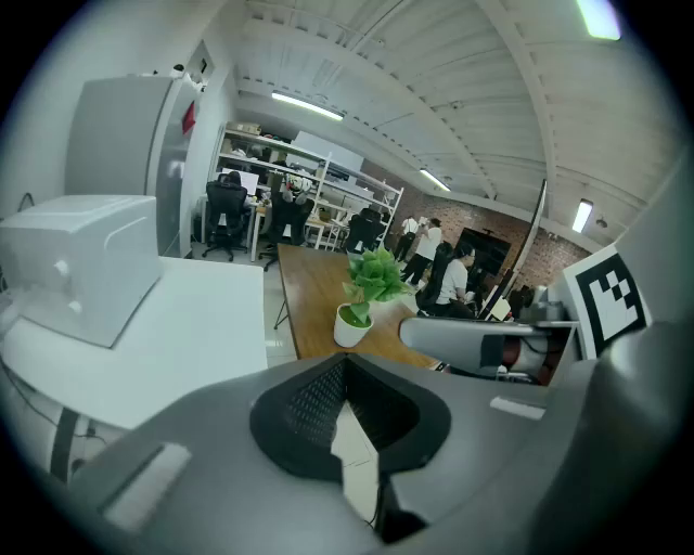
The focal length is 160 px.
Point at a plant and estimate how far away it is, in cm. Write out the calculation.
Position in the image: (374, 274)
Edge pixels: (349, 256), (385, 301)
Apparent size = sqrt((385 - 349)**2 + (301 - 256)**2) = 58 px
True size ~ 14.4 cm
Distance = focal length * true size / apparent size = 160 * 14.4 / 58 = 39.7 cm
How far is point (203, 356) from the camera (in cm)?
25.2
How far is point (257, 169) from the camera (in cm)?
251.0
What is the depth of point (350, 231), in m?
2.52
